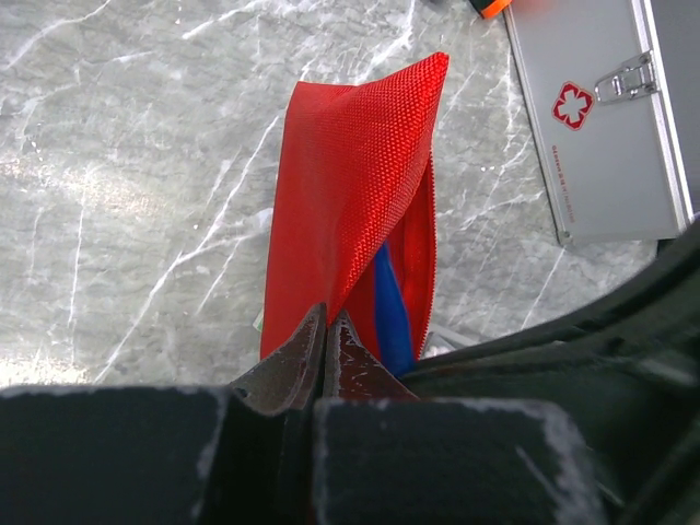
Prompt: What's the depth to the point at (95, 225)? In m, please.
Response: ~0.263 m.

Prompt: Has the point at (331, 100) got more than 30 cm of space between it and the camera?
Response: No.

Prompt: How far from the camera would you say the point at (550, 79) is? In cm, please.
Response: ~37.6 cm.

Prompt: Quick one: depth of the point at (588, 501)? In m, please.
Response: ~0.030 m.

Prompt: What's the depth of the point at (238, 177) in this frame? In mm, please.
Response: ~298 mm.

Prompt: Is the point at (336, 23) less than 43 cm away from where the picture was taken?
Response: Yes.

